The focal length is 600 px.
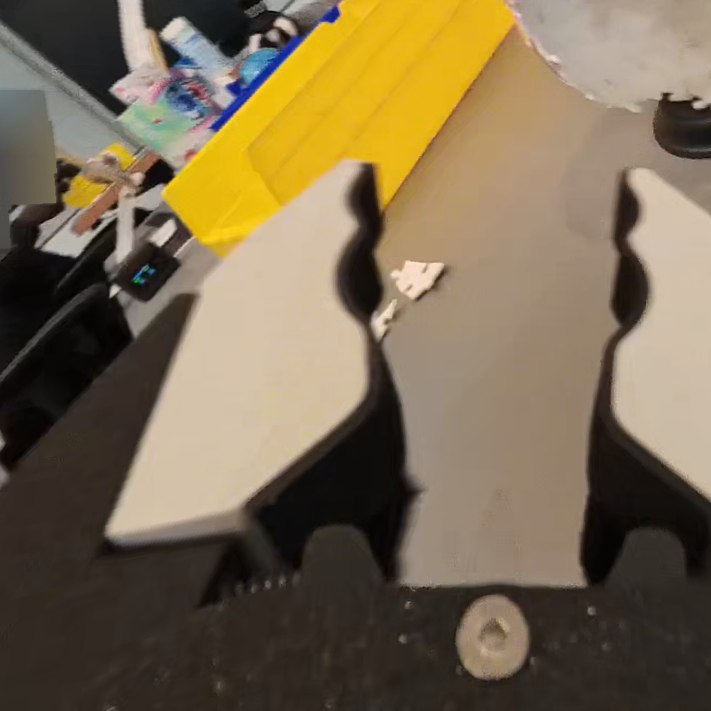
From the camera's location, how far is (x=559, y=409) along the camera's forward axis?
0.20 metres

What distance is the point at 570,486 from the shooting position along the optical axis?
183mm

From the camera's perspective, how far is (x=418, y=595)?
5.7 cm

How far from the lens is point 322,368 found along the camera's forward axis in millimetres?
83

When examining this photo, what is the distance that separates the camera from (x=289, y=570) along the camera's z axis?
7.8 cm

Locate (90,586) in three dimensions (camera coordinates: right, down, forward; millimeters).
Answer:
(-22, 20, 69)

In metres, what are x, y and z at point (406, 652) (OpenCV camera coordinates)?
(0.005, 0.023, 0.055)

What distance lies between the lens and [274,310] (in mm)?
92

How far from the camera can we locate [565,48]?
18.9cm

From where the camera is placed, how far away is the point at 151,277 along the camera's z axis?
0.96 m

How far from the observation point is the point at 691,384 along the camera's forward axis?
7.1 centimetres
